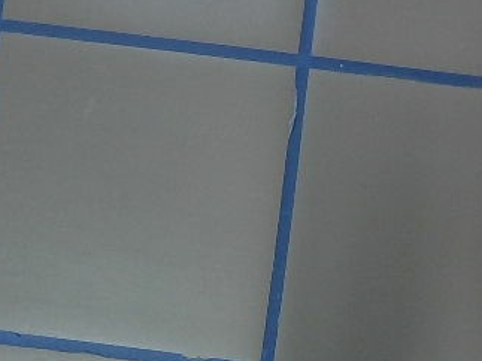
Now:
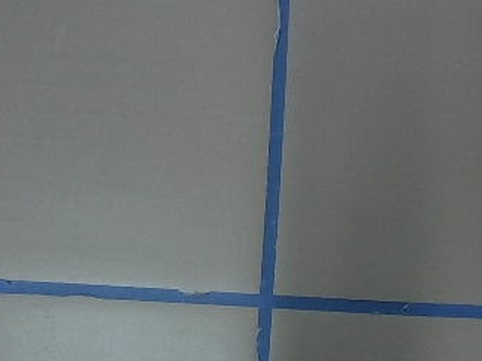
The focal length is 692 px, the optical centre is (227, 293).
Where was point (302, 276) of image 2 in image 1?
[302, 350]
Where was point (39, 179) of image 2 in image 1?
[57, 239]
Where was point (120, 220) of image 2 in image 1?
[131, 283]
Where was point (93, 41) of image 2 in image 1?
[119, 114]
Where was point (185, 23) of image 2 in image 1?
[207, 105]
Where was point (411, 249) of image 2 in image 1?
[407, 331]
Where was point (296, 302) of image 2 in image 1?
out of view
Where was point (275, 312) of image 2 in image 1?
out of view
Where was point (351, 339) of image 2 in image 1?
out of view
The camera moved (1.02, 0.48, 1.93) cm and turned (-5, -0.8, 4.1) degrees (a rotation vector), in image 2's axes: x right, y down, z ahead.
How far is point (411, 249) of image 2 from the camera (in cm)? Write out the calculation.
In image 1: (407, 331)
Lens distortion: small
Without the rotation = (407, 331) rotated by (5, 0.8, -4.1) degrees = (417, 257)
Disparity in y = 257 - 249 = 8 px, too small to triangulate
Depth: about 50.1 cm
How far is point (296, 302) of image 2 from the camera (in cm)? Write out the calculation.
In image 1: out of view, so can't triangulate
Depth: about 50.4 cm
